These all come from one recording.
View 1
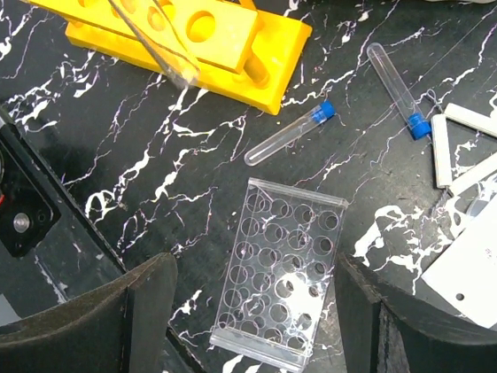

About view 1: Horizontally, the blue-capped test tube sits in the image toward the right.
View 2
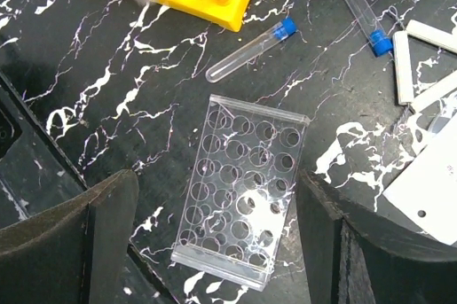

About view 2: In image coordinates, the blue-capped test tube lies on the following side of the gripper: right.
